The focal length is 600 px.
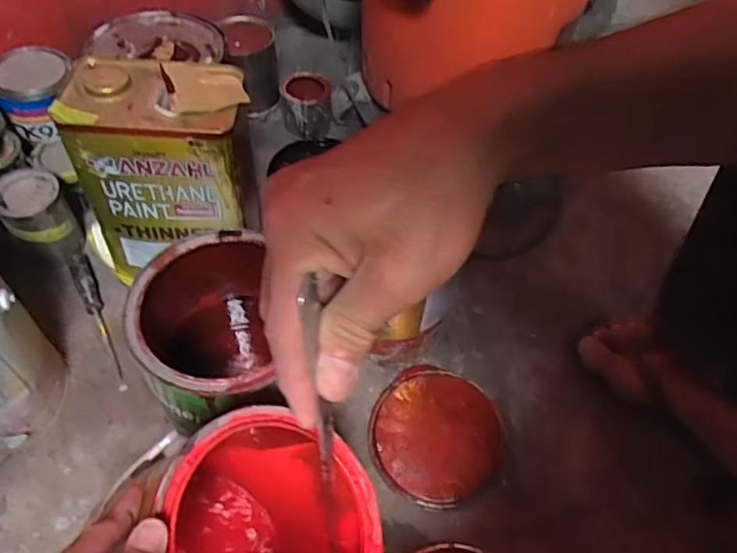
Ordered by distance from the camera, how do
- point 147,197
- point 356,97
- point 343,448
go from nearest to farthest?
point 343,448 < point 147,197 < point 356,97

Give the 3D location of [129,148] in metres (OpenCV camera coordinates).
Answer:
(-0.216, -0.115, 0.546)

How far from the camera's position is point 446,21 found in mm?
698

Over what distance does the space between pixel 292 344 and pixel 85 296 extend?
0.523 metres

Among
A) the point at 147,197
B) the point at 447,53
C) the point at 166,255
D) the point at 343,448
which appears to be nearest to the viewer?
the point at 343,448

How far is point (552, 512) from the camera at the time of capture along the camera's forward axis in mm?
613

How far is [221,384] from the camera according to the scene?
469mm

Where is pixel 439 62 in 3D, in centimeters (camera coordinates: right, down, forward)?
(9.2, -27.4, 77.6)

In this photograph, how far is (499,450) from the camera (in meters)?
0.636

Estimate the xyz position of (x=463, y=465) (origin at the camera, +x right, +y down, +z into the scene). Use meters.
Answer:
(0.098, 0.196, 0.627)

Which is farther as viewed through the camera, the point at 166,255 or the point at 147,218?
the point at 147,218

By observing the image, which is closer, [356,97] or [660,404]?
[660,404]

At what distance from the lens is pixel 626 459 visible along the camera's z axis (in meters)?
0.621

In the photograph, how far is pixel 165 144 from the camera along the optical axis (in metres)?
0.544

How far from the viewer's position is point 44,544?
1.832ft

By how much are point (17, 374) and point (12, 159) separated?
0.265 metres

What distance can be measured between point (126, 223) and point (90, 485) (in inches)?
10.32

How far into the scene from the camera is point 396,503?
0.612m

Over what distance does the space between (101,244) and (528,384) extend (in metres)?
0.503

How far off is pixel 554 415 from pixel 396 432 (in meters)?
0.173

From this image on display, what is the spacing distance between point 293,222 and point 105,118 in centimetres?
37.5

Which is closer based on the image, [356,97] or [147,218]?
[147,218]

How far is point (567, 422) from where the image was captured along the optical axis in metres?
0.648
